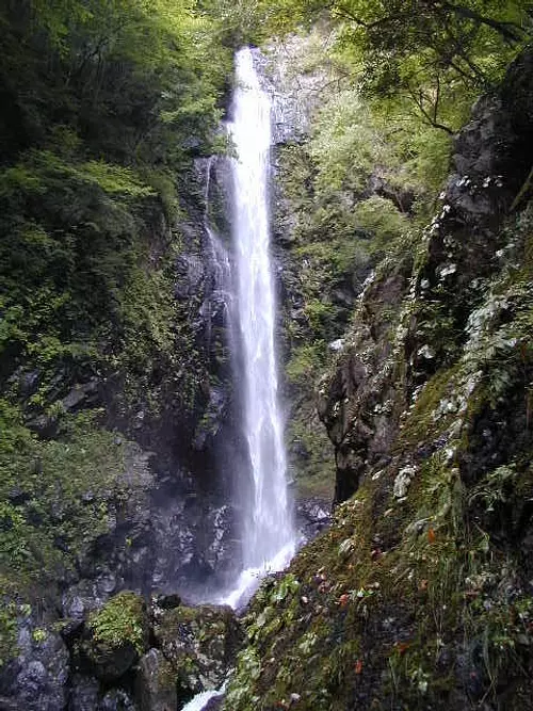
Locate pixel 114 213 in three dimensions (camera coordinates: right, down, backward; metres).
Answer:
(-2.80, -2.61, -9.52)

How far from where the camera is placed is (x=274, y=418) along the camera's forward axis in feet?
44.7

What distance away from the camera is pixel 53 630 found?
657 centimetres

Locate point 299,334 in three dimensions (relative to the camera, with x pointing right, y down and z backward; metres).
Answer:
(0.94, -0.62, -14.98)

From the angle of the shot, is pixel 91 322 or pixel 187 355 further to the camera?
pixel 187 355

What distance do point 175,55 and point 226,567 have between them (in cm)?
1061

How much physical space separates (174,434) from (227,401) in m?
2.00

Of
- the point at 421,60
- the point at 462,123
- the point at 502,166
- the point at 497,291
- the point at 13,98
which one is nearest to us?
the point at 497,291

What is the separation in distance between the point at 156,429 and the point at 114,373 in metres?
1.53

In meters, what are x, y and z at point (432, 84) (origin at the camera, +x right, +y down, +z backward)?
(2.30, -3.76, -7.17)

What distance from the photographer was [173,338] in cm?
1146

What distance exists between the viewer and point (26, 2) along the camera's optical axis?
8.71m

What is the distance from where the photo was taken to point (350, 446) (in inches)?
252

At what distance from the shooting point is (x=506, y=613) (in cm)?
175

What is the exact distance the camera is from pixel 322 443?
13453mm

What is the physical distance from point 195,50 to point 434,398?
1124 cm

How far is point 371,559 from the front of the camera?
8.04ft

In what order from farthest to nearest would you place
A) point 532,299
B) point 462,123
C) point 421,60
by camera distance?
point 462,123
point 421,60
point 532,299

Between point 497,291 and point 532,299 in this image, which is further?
point 497,291

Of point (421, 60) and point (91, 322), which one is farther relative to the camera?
point (91, 322)

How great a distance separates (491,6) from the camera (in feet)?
17.7

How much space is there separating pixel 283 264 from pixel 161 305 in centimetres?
522

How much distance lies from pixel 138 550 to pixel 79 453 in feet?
6.59
